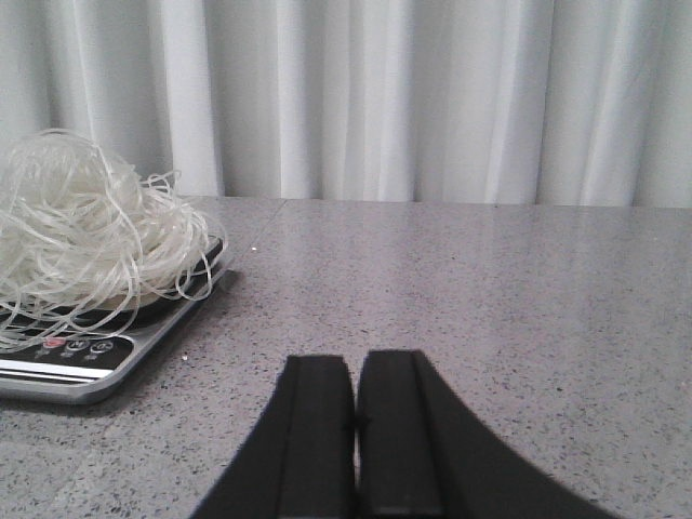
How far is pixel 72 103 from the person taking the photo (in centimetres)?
73.9

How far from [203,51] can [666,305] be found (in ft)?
1.904

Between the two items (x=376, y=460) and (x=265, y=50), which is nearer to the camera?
(x=376, y=460)

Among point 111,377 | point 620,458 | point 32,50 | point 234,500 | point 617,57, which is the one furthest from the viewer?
point 32,50

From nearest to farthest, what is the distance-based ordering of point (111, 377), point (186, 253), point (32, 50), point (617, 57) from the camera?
point (111, 377), point (186, 253), point (617, 57), point (32, 50)

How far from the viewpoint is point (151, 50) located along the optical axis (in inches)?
28.35

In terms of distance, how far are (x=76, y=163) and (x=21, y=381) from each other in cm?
13.8

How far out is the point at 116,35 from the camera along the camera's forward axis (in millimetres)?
695

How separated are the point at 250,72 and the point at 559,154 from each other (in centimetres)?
42.4

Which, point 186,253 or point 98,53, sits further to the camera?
point 98,53

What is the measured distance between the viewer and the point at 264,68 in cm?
70.5

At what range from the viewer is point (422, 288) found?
0.450m

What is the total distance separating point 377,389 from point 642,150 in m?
0.733

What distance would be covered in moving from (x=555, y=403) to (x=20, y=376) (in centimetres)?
29.5

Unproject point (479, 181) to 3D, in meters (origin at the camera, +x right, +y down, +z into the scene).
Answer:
(0.186, -0.090, 0.724)

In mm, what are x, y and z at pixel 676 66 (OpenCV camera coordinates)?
(411, -222, 661)

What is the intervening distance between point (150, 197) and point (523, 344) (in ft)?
0.920

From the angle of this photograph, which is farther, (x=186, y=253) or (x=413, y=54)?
(x=413, y=54)

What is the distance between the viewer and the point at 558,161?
28.05 inches

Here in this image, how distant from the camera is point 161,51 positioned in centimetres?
70.8

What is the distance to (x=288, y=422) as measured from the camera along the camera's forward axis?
8.3 cm

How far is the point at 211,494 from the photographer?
0.067 meters

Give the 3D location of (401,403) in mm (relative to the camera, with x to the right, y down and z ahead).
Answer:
(10, 26, 89)
